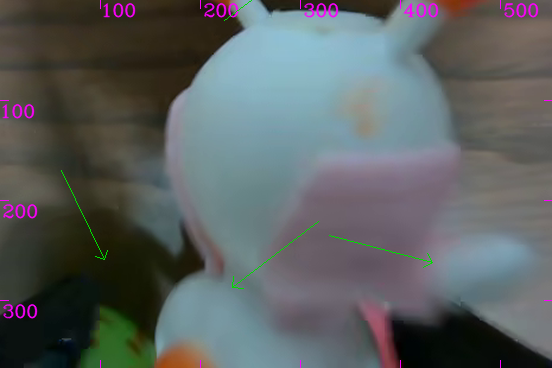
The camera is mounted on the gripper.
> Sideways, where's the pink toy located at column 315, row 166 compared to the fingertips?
right: 12 millimetres
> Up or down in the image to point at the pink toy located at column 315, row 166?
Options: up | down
up
